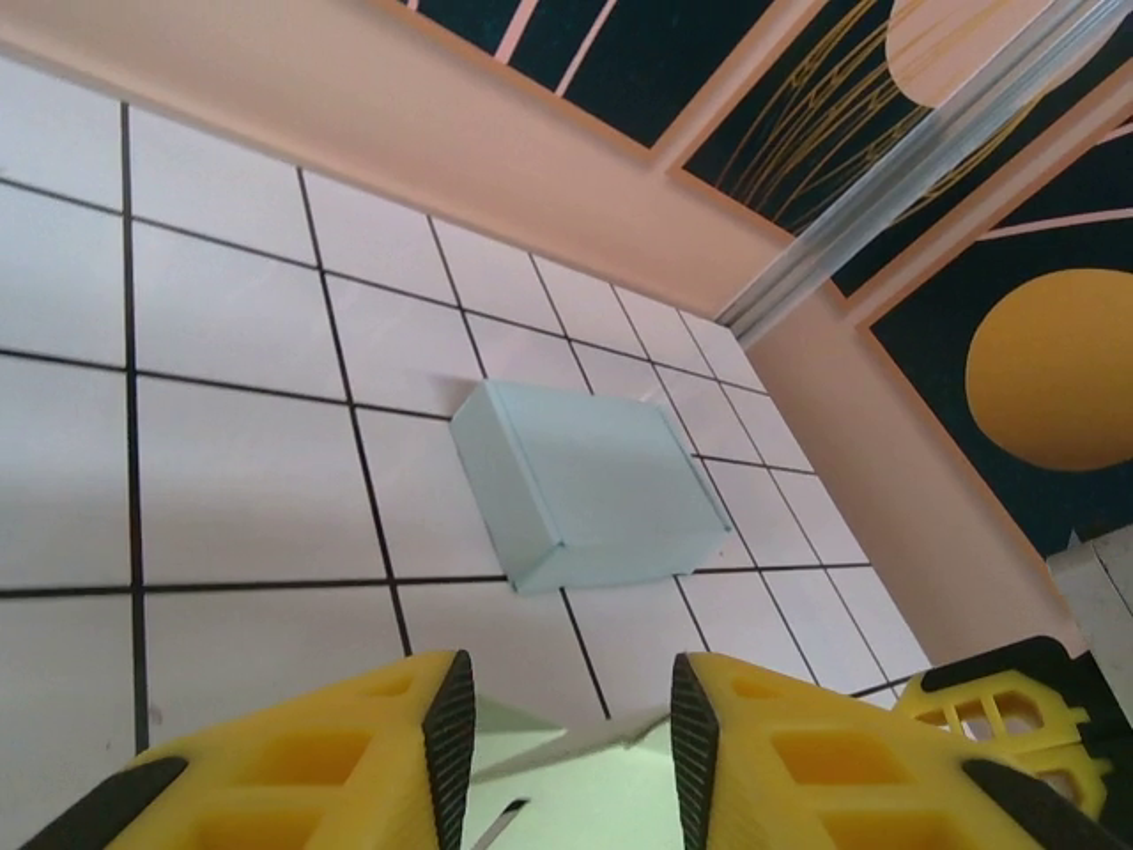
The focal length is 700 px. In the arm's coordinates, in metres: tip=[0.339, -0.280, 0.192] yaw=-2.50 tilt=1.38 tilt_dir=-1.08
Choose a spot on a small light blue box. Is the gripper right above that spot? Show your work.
Small light blue box: pixel (592, 494)
Going straight down, the gripper lands: below the image
Offset right in the image ≈ 0.118 m
Offset up in the image ≈ 0.208 m
Image right, in the arm's axes = (cos(yaw), sin(yaw)) = (cos(-2.50), sin(-2.50)) = (-0.801, -0.598)
Image up, in the arm's axes = (-sin(yaw), cos(yaw)) = (0.598, -0.801)
Move = offset right × image right + offset up × image up = 0.118 × (-0.801, -0.598) + 0.208 × (0.598, -0.801) = (0.030, -0.237) m
Goal = tip + move = (0.339, -0.280) + (0.030, -0.237) = (0.369, -0.517) m
Length of the move = √(0.030² + (-0.237)²) = 0.239 m
Lined up (within 0.02 m)? 0.239 ≥ 0.02, so no
